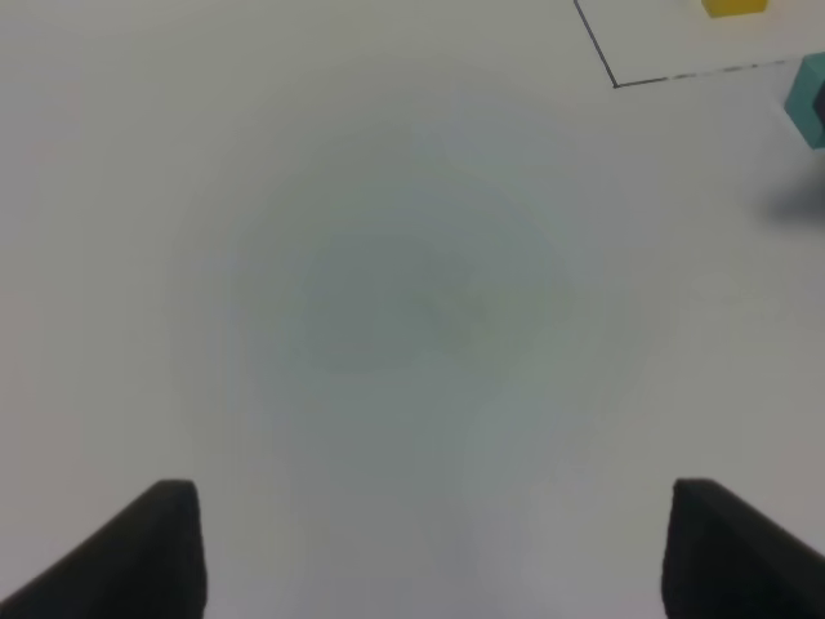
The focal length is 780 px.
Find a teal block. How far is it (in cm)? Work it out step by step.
Position in the image: (803, 110)
Edges: (805, 58), (805, 138)
Size in the image = 138 - 58 = 80 px
Physical size ~ 4.9 cm
Depth = focal length * physical size / size in the image = 780 * 4.9 / 80 = 47.8 cm
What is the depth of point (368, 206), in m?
0.457
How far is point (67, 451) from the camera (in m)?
0.366
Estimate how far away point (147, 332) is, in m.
0.406
